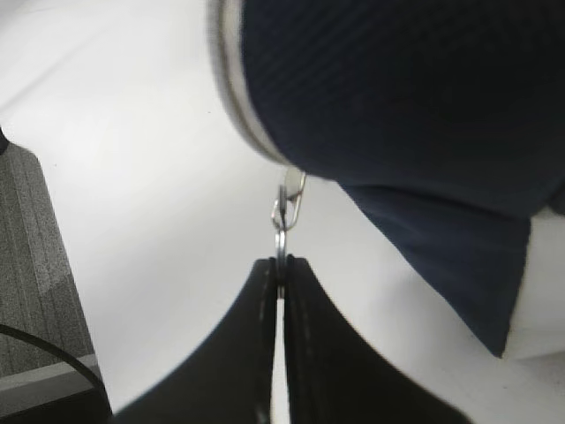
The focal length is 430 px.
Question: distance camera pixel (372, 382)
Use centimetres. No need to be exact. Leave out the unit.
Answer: 6

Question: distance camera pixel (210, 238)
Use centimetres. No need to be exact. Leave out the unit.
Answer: 25

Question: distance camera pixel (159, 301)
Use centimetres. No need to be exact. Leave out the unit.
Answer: 24

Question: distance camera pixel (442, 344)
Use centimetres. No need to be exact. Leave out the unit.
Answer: 19

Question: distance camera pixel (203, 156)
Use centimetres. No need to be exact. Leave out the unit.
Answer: 27

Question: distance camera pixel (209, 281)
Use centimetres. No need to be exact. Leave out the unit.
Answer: 24

